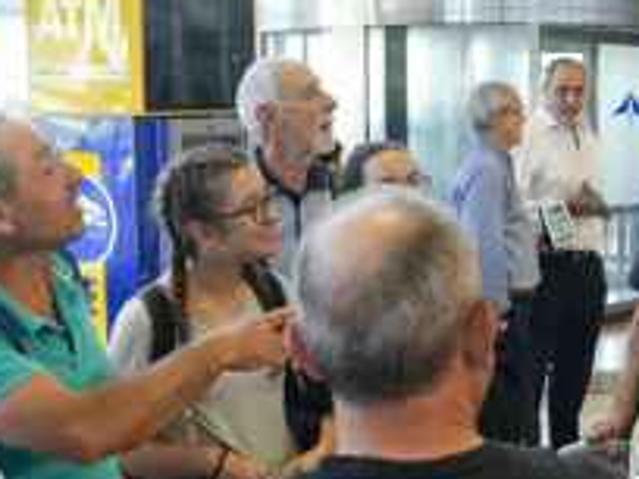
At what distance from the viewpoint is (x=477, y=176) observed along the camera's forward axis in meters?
5.22

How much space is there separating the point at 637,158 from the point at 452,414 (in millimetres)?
9451

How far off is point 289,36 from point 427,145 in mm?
1442

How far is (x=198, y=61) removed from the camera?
468cm

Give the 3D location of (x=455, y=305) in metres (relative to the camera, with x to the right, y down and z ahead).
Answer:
(0.12, 0.06, 1.25)

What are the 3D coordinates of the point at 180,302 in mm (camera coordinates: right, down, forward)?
(-251, 119, 2634)

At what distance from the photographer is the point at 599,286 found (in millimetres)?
5734

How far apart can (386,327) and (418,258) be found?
7cm

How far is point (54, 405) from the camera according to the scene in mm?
2040

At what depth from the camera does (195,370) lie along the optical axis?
2.12 metres

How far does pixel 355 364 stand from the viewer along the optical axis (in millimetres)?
1238

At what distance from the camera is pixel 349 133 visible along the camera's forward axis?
9.97 meters

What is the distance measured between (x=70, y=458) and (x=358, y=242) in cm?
95

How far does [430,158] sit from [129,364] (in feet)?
24.1

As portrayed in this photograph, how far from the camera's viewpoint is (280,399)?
2.61 metres

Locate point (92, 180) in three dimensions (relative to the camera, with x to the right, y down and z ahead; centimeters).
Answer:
(-71, -18, 468)

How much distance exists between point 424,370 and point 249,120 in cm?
255

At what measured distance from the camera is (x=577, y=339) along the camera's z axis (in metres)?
5.66
